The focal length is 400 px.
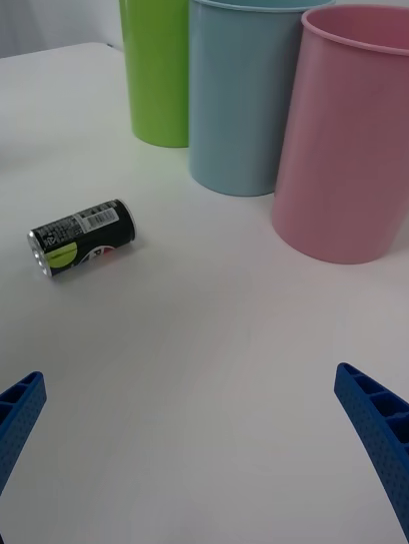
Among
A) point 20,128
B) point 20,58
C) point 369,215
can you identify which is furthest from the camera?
point 20,58

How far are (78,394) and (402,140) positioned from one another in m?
0.35

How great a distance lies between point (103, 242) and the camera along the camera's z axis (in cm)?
41.2

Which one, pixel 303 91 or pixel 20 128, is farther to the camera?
pixel 20 128

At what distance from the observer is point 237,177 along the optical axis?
51.8 centimetres

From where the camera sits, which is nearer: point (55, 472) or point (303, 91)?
point (55, 472)

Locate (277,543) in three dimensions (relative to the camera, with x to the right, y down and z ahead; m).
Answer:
(0.048, 0.178, 0.258)

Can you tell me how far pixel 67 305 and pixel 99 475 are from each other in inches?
6.58

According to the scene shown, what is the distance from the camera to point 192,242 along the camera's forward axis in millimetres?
465

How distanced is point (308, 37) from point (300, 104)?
58 mm

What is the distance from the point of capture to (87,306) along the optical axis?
38.7cm

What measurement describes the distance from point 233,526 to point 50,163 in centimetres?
51.9

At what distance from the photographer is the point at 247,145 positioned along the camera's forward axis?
486 mm

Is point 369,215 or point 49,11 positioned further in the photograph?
point 49,11

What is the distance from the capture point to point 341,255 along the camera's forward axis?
1.456 ft

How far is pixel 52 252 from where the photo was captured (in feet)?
1.25

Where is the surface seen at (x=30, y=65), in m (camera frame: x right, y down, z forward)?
(-0.398, -0.474, 0.870)

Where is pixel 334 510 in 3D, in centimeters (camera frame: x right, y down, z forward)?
(9.0, 16.5, 27.4)

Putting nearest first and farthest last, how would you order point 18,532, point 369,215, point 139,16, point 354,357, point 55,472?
point 18,532 → point 55,472 → point 354,357 → point 369,215 → point 139,16

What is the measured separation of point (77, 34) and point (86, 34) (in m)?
0.06

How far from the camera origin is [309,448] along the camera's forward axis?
30.4cm

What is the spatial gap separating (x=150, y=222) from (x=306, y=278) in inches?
7.82

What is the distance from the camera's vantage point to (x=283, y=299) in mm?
409
